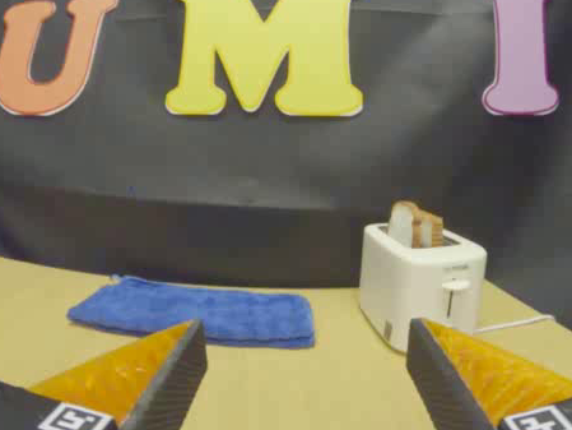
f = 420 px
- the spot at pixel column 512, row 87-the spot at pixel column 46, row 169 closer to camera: The spot at pixel column 512, row 87.
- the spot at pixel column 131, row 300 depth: 62cm.
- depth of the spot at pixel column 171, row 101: 71cm.
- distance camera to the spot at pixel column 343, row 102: 66cm.
